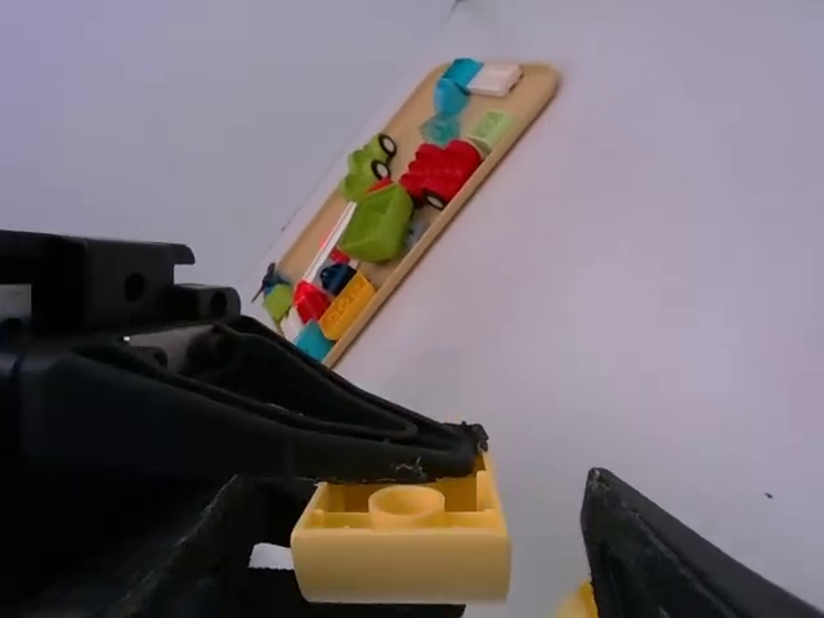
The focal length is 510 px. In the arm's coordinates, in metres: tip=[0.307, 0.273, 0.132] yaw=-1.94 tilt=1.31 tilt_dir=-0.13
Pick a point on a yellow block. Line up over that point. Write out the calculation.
Yellow block: at (402, 564)
Going straight down, the gripper lands at: (417, 499)
Offset right in the picture ≈ 0.009 m (measured in the arm's xy plane; from this camera angle, the point appears left of the landing spot)
Offset up in the picture ≈ -0.016 m
Picture right, in the arm's axes = (cos(yaw), sin(yaw)) = (cos(-1.94), sin(-1.94)) = (-0.361, -0.933)
Picture up, in the arm's axes = (-sin(yaw), cos(yaw)) = (0.933, -0.361)
Move = offset right × picture right + offset up × picture up = 0.009 × (-0.361, -0.933) + (-0.016) × (0.933, -0.361) = (-0.018, -0.003) m
Goal = tip + move = (0.307, 0.273) + (-0.018, -0.003) = (0.289, 0.270) m
Distance to move = √((-0.018)² + (-0.003)²) = 0.018 m
Already lined up (within 0.02 m)? 0.018 < 0.02, so yes
